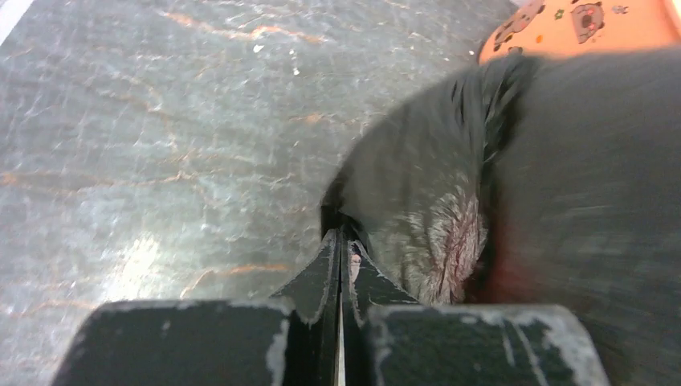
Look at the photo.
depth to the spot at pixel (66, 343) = 26.7 centimetres.
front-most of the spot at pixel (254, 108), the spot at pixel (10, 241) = The spot at pixel (10, 241).
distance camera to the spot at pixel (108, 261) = 28.8 centimetres.
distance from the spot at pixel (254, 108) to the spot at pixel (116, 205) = 15.8 centimetres.
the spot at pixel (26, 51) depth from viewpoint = 29.2 centimetres.
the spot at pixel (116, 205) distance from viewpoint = 29.8 centimetres.
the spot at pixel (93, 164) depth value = 29.7 centimetres.
